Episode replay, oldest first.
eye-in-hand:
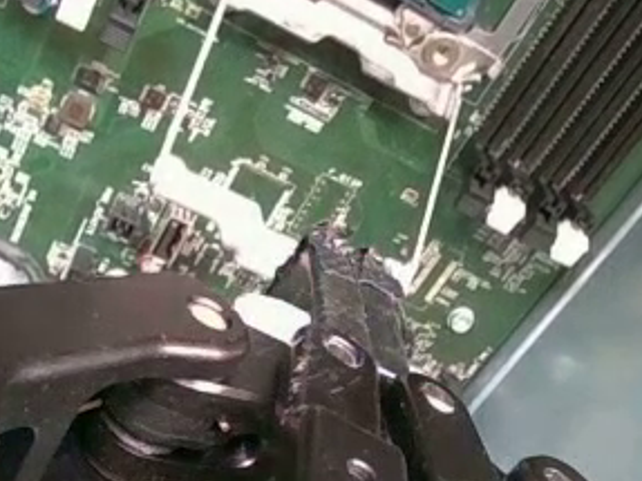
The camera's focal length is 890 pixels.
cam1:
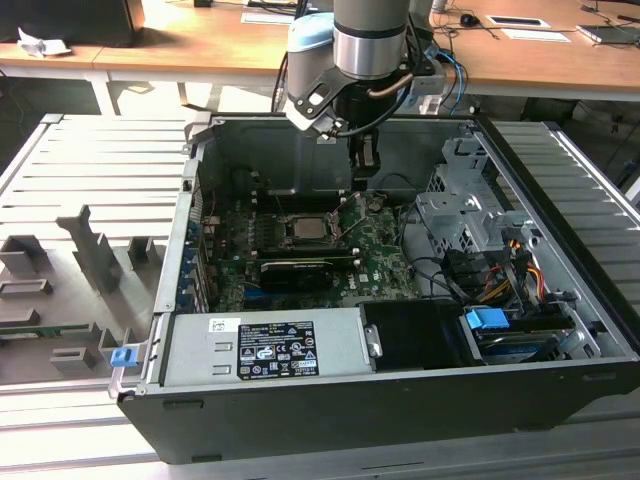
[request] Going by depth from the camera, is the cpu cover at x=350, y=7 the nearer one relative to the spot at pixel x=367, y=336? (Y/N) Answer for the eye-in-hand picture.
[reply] N
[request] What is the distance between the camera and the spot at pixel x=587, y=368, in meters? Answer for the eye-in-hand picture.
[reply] about 0.233 m
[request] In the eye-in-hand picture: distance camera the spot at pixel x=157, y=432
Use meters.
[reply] about 0.105 m
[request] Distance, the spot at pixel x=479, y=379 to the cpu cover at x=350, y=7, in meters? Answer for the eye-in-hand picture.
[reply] about 0.121 m
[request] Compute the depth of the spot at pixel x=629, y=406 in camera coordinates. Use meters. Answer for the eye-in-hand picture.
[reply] about 0.211 m
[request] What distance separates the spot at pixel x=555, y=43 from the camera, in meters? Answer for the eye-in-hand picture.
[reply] about 0.223 m
